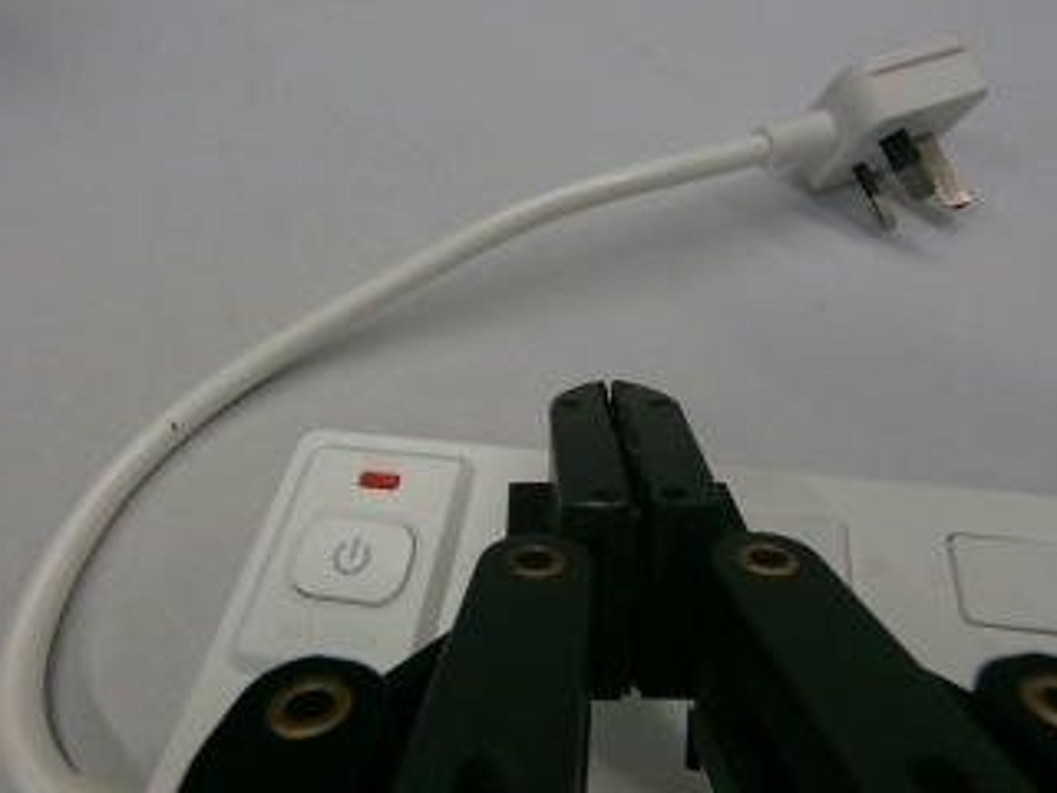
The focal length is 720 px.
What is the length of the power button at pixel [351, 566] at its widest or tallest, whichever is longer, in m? Roughly 0.017 meters at its longest.
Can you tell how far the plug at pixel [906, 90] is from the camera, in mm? Depth: 162 millimeters.
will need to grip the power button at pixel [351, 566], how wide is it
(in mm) Around 12 millimeters across.
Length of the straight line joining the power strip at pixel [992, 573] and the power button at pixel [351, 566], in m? 0.092 meters or so.
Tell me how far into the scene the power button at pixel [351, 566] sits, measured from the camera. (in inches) Its depth is about 4.2 inches.
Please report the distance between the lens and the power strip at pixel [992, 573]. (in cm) Roughly 10.0 centimeters from the viewpoint.
